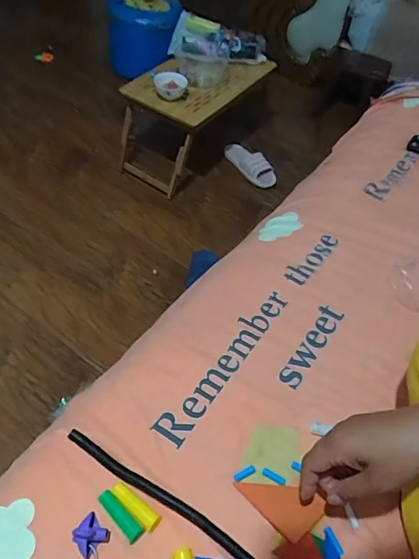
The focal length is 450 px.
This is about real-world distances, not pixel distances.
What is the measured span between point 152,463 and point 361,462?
0.745 ft

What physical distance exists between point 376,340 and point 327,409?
5.52 inches

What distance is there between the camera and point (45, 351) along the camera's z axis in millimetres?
1095

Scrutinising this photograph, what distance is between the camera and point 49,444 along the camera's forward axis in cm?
51.4

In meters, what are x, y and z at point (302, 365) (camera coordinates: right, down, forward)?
(0.124, 0.116, 0.602)

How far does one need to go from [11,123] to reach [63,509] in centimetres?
168.9

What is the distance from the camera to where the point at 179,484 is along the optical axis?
1.597 feet

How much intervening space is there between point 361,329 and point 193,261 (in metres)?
0.715

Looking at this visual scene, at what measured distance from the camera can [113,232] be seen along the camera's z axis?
1.397 metres

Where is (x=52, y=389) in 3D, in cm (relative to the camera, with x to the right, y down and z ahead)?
(-36.4, 25.4, 102.9)

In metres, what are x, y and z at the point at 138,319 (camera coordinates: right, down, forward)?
(-0.191, 0.108, 1.190)

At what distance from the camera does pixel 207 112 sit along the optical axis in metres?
1.412

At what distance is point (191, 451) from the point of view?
0.516m

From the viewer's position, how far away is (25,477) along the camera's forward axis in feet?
1.596

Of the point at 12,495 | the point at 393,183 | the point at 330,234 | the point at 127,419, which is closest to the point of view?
the point at 12,495

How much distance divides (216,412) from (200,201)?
1081 mm

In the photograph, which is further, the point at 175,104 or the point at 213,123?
the point at 213,123

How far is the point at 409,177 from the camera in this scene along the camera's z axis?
2.935 ft

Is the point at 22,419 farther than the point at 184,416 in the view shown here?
Yes

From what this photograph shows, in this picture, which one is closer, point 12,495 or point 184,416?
point 12,495

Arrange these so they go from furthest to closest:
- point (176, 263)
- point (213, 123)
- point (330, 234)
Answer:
point (213, 123)
point (176, 263)
point (330, 234)

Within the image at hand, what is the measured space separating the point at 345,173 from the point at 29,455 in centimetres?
76.3

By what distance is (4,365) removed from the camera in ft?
3.470
